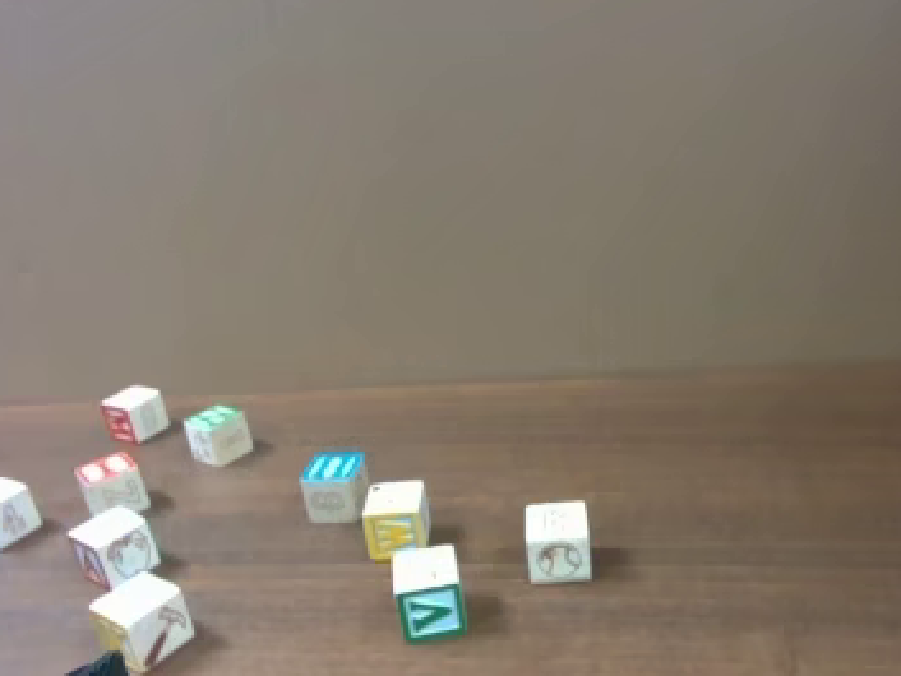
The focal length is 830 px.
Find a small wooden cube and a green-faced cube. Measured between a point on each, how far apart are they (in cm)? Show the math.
Small wooden cube: pixel (139, 613), depth ≈ 36.8 cm
Green-faced cube: pixel (427, 593), depth ≈ 36.9 cm
Gap across the image ≈ 12.9 cm
Depth gap = 36.9 - 36.8 = 0.1 cm
Total distance = √(gap across the image² + depth gap²) = √(12.9² + 0.1²) = 12.9 cm
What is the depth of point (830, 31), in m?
0.513
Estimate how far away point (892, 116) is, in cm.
53.1
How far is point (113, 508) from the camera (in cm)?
49.2
